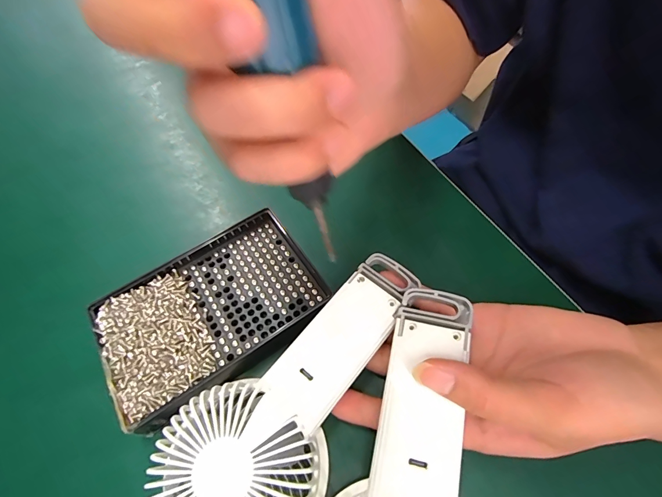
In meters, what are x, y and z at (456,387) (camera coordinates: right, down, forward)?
(0.056, 0.063, 0.159)

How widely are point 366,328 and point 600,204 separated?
0.23 meters

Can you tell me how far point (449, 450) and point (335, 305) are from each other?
92 millimetres

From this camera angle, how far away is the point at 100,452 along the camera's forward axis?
0.710 ft

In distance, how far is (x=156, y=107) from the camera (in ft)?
1.20

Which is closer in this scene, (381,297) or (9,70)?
(381,297)

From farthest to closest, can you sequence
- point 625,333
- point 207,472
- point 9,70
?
point 9,70 > point 625,333 > point 207,472

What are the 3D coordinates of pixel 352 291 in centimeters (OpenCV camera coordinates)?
(1.3, 2.6, 21.1)

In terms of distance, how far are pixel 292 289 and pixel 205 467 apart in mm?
110

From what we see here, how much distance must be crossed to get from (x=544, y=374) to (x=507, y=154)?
0.769 feet

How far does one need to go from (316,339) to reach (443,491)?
9.2 cm

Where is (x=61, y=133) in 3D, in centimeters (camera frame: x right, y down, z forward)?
(-26.5, -11.3, 34.6)

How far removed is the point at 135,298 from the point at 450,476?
21.1 centimetres

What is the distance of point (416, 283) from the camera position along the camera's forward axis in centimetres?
21.9

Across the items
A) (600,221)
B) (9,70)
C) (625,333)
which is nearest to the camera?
(625,333)

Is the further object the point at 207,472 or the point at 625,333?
the point at 625,333

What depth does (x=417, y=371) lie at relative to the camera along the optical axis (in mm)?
167

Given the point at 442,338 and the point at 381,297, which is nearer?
the point at 442,338

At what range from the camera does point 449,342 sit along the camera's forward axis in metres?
0.18

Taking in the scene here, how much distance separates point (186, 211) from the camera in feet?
0.97

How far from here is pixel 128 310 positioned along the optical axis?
22.6 cm

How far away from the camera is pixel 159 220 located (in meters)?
0.29

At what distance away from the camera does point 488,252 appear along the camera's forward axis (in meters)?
0.25
